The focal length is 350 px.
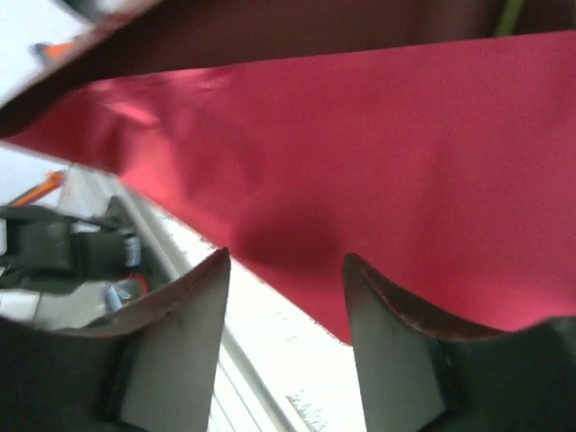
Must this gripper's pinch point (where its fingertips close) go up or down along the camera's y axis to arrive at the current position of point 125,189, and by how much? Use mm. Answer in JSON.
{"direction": "up", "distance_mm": 54}

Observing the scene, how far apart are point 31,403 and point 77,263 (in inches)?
15.45

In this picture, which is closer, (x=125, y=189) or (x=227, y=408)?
(x=227, y=408)

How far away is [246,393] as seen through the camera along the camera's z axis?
0.313 meters

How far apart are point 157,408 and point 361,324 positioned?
6.5cm

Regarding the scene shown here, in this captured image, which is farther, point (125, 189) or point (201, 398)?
point (125, 189)

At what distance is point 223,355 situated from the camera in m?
0.335

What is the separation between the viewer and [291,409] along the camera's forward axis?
27.8 centimetres

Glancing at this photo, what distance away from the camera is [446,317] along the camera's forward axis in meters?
0.081

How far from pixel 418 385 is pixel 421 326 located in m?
0.012

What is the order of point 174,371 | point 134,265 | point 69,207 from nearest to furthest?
point 174,371, point 134,265, point 69,207

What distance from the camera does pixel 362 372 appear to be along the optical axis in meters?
0.112

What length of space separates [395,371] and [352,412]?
0.197 metres

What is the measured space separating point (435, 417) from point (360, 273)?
0.056 m

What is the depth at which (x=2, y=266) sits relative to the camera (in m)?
0.323

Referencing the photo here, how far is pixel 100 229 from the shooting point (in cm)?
43.2

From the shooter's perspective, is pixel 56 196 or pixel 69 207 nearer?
pixel 69 207

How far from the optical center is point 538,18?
19.0cm

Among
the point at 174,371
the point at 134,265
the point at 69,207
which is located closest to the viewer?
the point at 174,371

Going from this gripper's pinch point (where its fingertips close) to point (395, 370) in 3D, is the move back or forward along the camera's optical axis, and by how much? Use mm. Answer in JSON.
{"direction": "back", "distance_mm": 71}

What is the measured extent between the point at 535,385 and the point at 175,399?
73 millimetres

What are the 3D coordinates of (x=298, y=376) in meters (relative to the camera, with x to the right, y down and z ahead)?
(0.007, 0.127, 0.276)

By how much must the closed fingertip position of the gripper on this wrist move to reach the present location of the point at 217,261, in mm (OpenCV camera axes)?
(-25, -2, -19)

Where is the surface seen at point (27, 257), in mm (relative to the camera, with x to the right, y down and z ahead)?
(-253, 42, 337)

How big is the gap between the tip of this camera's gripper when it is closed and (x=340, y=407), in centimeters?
16.0

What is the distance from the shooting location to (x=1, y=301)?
0.536 meters

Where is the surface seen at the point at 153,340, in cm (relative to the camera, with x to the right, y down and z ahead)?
(-2.6, 2.4, 6.8)
